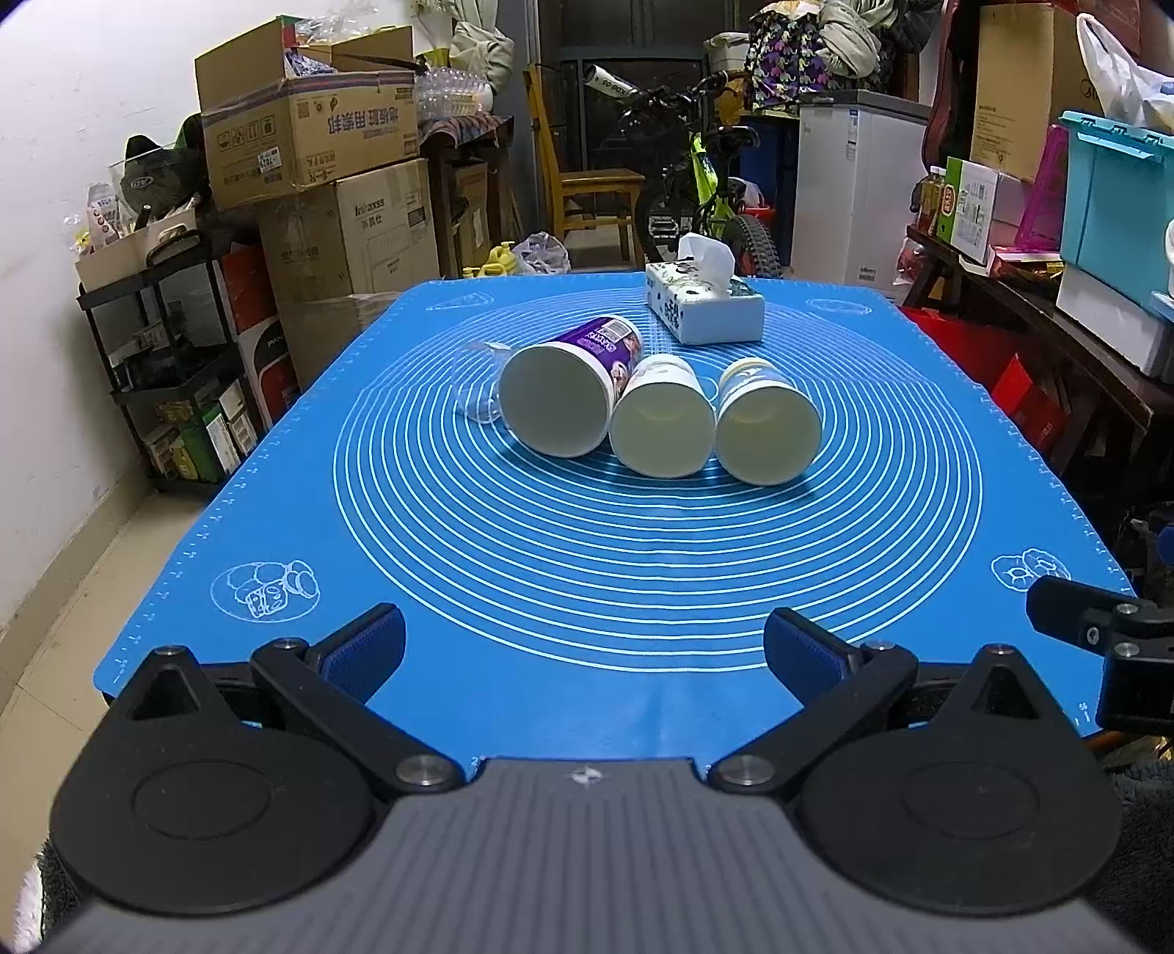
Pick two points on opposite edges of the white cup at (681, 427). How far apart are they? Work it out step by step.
Actual size ≈ 6.4 cm
Endpoints: (622, 396), (713, 444)
Apparent size = √((713 - 622)² + (444 - 396)²) = 103 px
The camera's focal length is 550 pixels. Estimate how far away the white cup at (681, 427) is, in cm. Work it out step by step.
Depth = focal length × actual size / apparent size = 550 × 6.4 / 103 = 34.2 cm
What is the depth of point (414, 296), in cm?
68.7
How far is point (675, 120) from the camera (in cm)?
134.6
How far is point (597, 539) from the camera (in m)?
0.31
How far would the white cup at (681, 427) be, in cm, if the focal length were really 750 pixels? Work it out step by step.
Depth = focal length × actual size / apparent size = 750 × 6.4 / 103 = 46.6 cm
